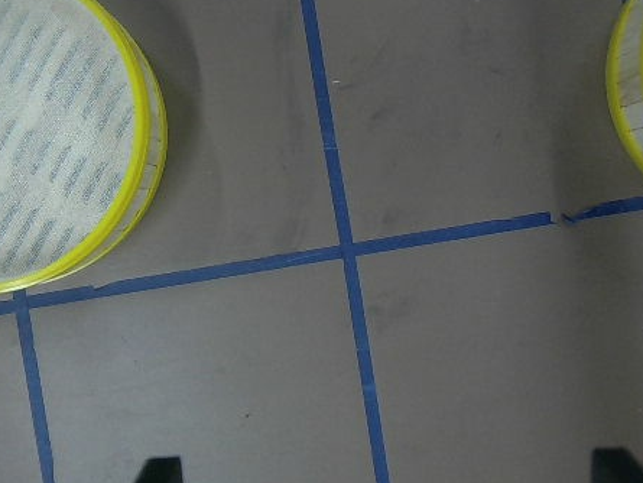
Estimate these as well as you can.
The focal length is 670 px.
1. Along the viewing direction, how far away is the surface at (x=447, y=208) (cm)?
49.5 cm
2. From where this photo was taken, how far away is the surface at (x=64, y=62) (cm)?
45.9 cm
3. Where along the depth axis is the surface at (x=35, y=336), counting from the camera (cm)?
50.2 cm
4. please estimate depth for the surface at (x=276, y=68)
Give it in cm.
49.1 cm
5. Distance of the surface at (x=380, y=422) from camera < 100 cm? Yes or no?
yes
6. Is the surface at (x=577, y=401) out past 86 cm from the camera? Yes or no?
no
7. What's the z-distance of the surface at (x=36, y=219) from the camera (cm)?
47.0 cm
